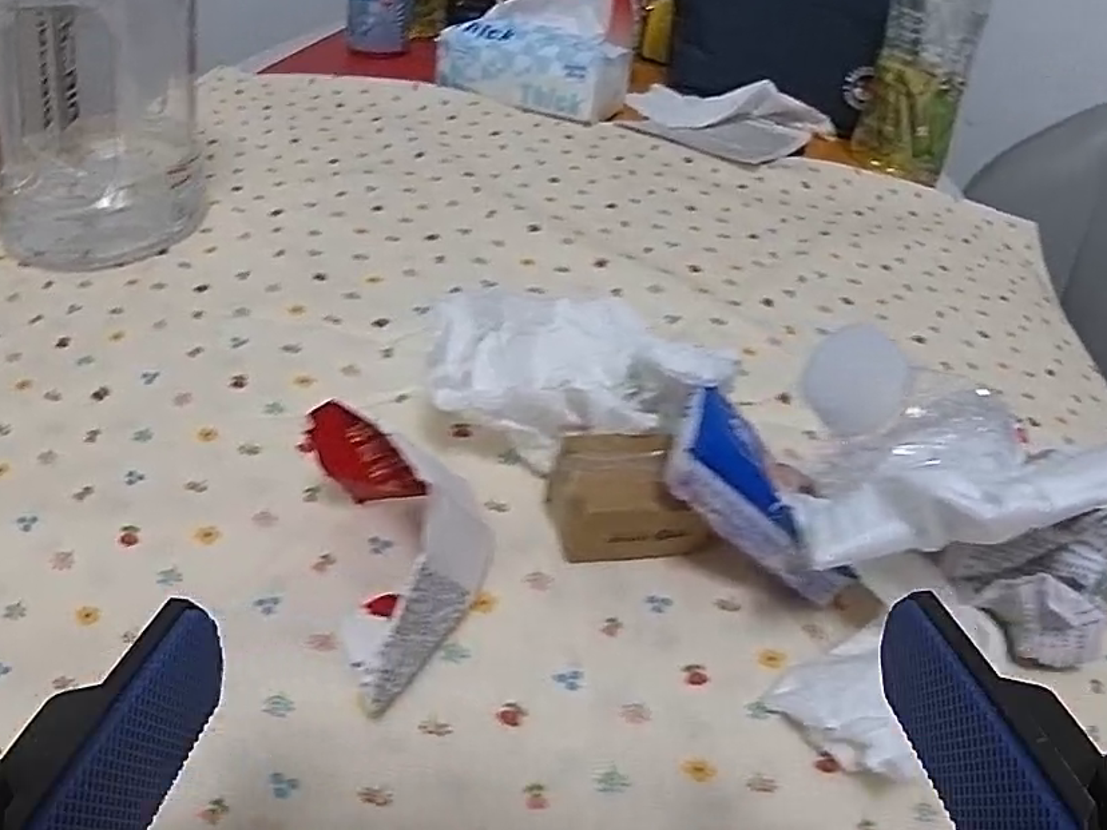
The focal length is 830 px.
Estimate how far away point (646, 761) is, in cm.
20.0
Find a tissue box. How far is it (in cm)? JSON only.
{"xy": [535, 67], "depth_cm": 60.2}
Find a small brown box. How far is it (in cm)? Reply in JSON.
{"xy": [625, 501], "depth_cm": 24.5}
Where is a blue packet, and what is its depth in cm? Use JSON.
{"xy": [735, 475], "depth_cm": 23.4}
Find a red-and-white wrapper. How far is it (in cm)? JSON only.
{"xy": [449, 547], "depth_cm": 22.2}
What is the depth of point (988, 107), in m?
0.99
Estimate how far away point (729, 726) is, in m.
0.21
